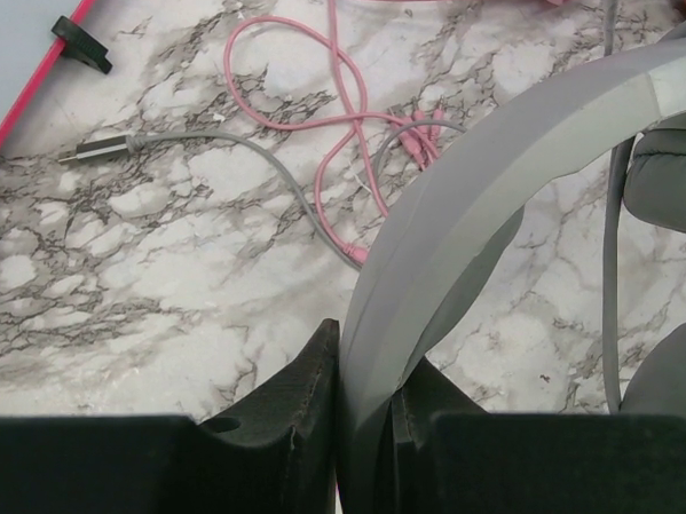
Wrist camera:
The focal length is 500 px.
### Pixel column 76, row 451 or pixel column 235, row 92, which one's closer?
Out of pixel column 235, row 92 and pixel column 76, row 451, closest to the camera is pixel column 76, row 451.

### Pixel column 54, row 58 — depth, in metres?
The scene depth at pixel column 54, row 58 is 0.349 meters.

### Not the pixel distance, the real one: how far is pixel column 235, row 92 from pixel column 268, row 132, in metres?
The distance from pixel column 235, row 92 to pixel column 268, row 132 is 0.037 meters.

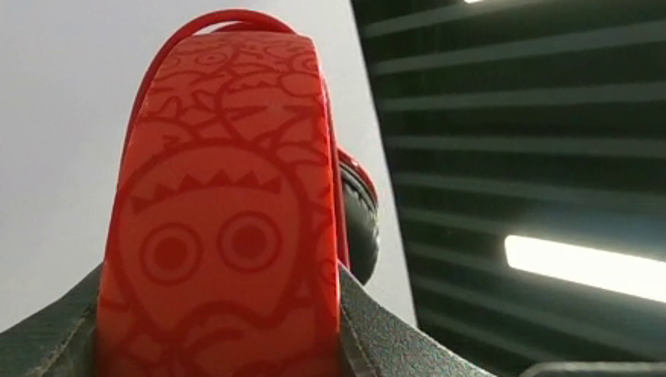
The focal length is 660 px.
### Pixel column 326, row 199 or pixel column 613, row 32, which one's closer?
Out of pixel column 613, row 32 and pixel column 326, row 199, closest to the camera is pixel column 326, row 199.

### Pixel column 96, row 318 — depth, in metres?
The scene depth at pixel column 96, row 318 is 0.099 meters.

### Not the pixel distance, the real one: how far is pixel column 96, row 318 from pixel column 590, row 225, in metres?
The distance from pixel column 96, row 318 to pixel column 590, row 225 is 2.176 meters.

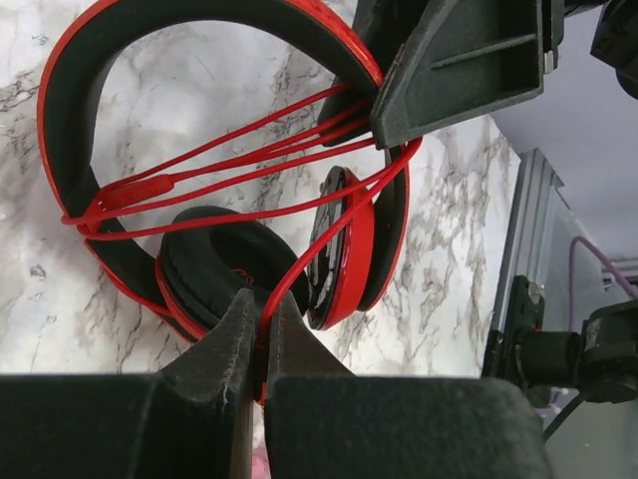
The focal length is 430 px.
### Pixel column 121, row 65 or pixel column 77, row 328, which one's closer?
Out of pixel column 77, row 328 and pixel column 121, row 65, closest to the camera is pixel column 77, row 328.

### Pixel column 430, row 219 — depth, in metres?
The scene depth at pixel column 430, row 219 is 0.461 meters.

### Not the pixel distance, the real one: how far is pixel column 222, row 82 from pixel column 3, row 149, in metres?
The distance from pixel column 222, row 82 to pixel column 3, row 149 is 0.152 meters.

